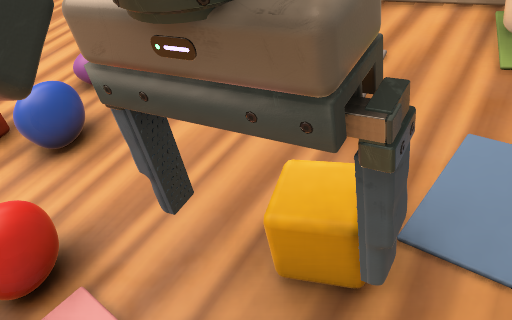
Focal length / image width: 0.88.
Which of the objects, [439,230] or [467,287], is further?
[439,230]

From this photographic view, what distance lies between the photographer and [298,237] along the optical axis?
23.0 centimetres

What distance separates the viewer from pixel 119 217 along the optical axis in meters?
0.330

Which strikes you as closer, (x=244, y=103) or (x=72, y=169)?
(x=244, y=103)

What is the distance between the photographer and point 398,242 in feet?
0.878

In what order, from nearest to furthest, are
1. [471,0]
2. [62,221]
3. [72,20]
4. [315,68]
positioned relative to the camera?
[315,68], [72,20], [62,221], [471,0]

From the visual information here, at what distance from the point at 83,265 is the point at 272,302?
0.437ft

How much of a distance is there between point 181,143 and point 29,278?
161 mm

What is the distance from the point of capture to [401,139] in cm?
14.9

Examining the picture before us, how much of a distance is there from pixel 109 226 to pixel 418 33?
34.9 centimetres

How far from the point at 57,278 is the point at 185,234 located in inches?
3.43

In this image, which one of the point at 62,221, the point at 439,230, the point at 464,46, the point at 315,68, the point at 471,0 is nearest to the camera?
the point at 315,68

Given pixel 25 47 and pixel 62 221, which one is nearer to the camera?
pixel 25 47

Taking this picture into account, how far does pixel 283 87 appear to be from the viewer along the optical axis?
0.137m

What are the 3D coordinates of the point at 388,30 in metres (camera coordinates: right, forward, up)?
(0.139, 0.476, 0.136)

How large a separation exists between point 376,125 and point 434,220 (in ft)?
0.500

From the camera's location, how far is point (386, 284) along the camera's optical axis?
0.248m

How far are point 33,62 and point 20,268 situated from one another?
0.713 ft

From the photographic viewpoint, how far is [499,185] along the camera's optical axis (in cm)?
28.1

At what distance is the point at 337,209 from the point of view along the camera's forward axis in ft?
0.742

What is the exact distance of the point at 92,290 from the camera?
28.3 centimetres

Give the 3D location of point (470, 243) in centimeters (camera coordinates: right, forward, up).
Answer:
(12.0, 25.3, -4.7)

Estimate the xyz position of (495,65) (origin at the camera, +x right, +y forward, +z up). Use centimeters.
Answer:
(20.6, 38.9, 8.1)
